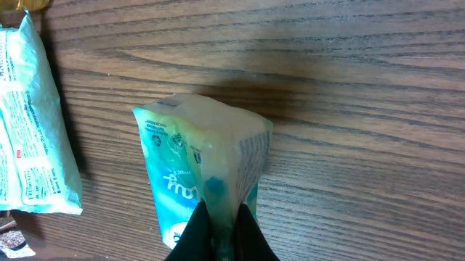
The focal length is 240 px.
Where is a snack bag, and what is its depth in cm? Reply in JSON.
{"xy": [41, 187], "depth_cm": 14.9}
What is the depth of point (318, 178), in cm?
13.3
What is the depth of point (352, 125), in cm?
12.1
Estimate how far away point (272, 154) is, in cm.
13.6
